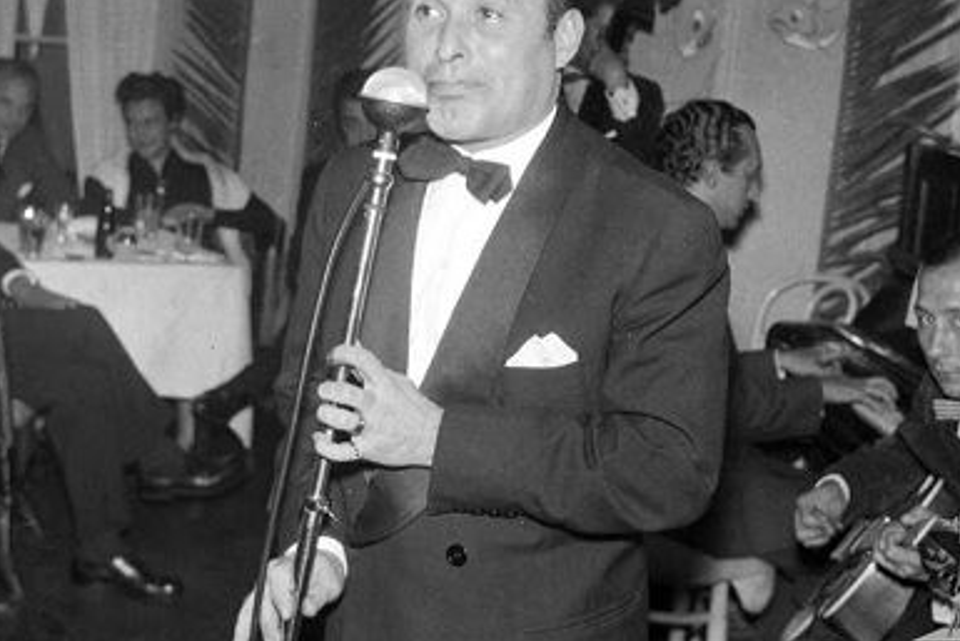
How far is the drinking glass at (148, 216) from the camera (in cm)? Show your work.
Opposite edges: (146, 193), (146, 246)
Actual size: about 19.7 cm
Size in the image = 246 - 193 = 53 px
Focal length: about 1740 px
Depth = focal length * actual size / size in the image = 1740 * 19.7 / 53 = 646.8 cm
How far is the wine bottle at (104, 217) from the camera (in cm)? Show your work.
Opposite edges: (102, 186), (99, 258)
Actual size: about 25.7 cm
Size in the image = sqrt((102 - 99)^2 + (258 - 186)^2) = 72 px
Depth = focal length * actual size / size in the image = 1740 * 25.7 / 72 = 621.1 cm
